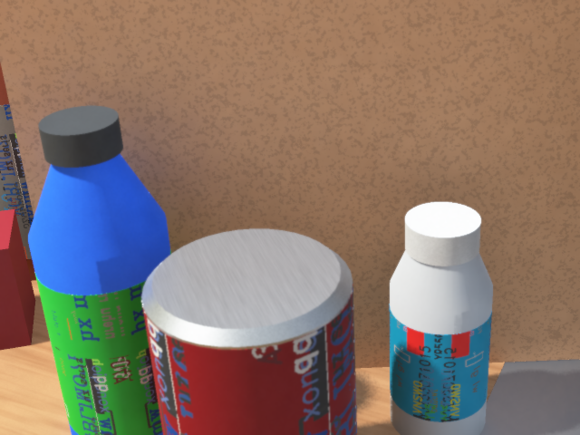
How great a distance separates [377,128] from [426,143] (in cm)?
2.2

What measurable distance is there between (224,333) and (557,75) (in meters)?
0.18

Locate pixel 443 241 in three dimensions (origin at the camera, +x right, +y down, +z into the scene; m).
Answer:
(0.059, 0.009, 0.343)

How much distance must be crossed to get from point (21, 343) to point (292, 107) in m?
0.20

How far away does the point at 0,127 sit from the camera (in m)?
0.48

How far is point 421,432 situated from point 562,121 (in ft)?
0.48

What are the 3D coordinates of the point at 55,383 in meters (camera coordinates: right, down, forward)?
(-0.116, 0.082, 0.439)

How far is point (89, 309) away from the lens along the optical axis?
344 millimetres

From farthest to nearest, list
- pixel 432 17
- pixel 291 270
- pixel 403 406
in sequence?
pixel 403 406, pixel 432 17, pixel 291 270

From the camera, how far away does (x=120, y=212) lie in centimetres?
33.7

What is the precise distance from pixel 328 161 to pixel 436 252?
0.07 metres

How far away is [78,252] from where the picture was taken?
1.095 ft

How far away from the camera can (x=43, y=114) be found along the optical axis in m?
0.38

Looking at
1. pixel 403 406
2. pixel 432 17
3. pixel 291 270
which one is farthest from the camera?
pixel 403 406

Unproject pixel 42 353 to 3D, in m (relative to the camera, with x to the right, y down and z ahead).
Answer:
(-0.129, 0.071, 0.462)

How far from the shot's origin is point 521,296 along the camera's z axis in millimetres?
417

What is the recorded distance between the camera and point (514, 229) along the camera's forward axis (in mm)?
400

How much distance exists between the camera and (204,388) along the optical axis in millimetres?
290

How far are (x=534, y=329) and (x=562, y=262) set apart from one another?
0.04m

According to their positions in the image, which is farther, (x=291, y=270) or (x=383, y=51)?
(x=383, y=51)

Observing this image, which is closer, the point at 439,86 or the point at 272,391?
the point at 272,391

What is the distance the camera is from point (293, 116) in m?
0.38

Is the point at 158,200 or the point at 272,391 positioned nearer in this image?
the point at 272,391
